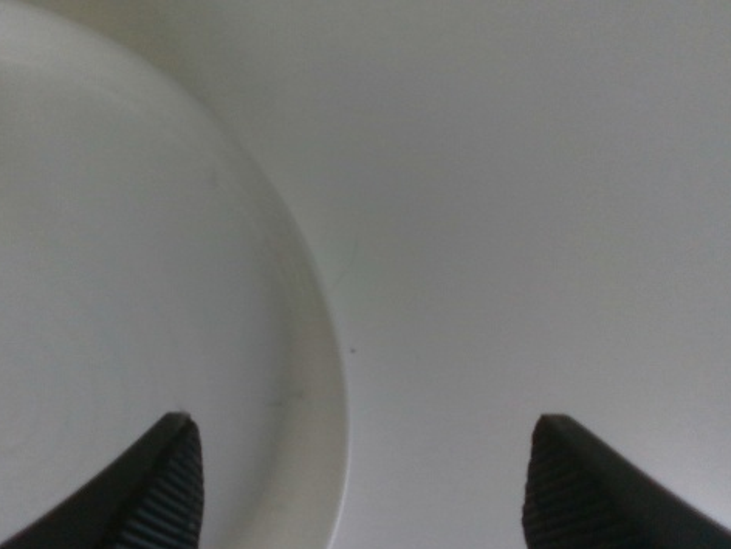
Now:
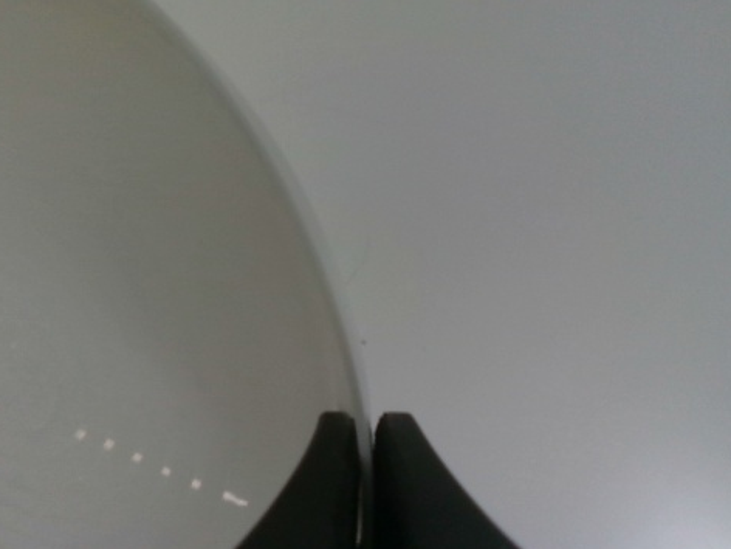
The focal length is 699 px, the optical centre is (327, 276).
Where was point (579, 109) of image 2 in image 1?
[593, 100]
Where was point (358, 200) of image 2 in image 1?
[344, 203]
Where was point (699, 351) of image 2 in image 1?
[719, 367]
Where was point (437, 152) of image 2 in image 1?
[433, 149]
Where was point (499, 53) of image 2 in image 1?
[503, 36]
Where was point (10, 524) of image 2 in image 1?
out of view
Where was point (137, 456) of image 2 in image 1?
hidden
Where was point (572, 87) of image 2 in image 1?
[584, 75]
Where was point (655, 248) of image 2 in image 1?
[674, 256]
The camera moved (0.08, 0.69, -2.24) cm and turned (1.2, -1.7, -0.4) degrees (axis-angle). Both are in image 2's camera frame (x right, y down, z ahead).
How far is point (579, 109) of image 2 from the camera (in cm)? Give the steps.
Same point in image 1: (593, 100)
Lens distortion: small
Corrected for the turn = (593, 100) rotated by (-1.2, 1.7, 0.4) degrees = (617, 115)
Shift in x = 617 - 579 = 38 px
Pixels from centre = 617 - 327 = 290 px
Depth = (focal length * move right - pixels from centre * move ahead) / shift = (699 * 0.08 - 290 * (-2.24)) / 38 = (55.92 - (-649.6)) / 38 = 705.52 / 38 = 18.6 cm
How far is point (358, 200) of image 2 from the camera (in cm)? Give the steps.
Same point in image 1: (344, 203)
Lens distortion: small
Corrected for the turn = (344, 203) rotated by (-1.2, 1.7, 0.4) degrees = (365, 218)
Shift in y = 218 - 200 = 18 px
Pixels from centre = 218 - 276 = -58 px
Depth = (focal length * move down - pixels from centre * move ahead) / shift = (699 * 0.69 - (-58) * (-2.24)) / 18 = (482.31 - 129.92) / 18 = 352.39 / 18 = 19.6 cm
